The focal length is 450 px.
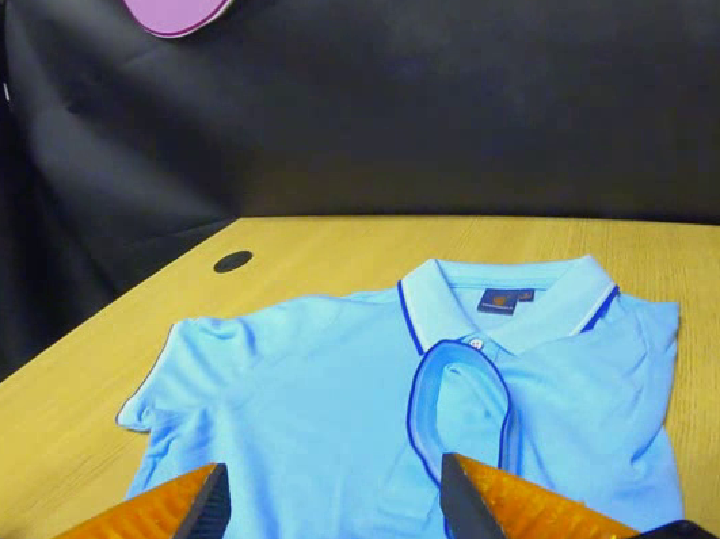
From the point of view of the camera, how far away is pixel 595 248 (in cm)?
36.2

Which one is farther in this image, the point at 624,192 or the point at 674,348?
the point at 624,192

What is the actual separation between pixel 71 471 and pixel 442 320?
332mm

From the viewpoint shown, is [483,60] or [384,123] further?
[384,123]

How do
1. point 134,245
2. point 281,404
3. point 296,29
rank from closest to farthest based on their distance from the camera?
point 281,404
point 296,29
point 134,245

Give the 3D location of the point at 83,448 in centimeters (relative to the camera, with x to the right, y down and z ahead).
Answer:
(-22.7, 16.9, 27.8)

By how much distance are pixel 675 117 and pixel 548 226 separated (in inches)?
7.48

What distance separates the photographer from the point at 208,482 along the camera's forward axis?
0.12 meters

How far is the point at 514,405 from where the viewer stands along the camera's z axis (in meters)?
0.22

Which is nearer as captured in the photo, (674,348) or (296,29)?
(674,348)

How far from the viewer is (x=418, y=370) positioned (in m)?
0.27

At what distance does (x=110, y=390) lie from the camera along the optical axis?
349 millimetres

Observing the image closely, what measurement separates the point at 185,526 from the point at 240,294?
15.10 inches

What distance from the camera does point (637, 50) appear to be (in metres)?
0.27

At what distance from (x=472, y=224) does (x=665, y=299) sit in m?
0.24

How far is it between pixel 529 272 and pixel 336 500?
0.835 feet

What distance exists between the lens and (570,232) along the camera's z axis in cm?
40.0

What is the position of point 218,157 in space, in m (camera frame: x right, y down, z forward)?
(-0.195, -0.179, 0.567)

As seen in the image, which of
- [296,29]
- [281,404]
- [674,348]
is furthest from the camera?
[296,29]

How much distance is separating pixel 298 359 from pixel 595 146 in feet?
1.13

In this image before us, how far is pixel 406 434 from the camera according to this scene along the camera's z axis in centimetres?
23.8

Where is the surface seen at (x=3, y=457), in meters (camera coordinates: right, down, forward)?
(-0.348, 0.209, 0.279)

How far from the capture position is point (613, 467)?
164mm
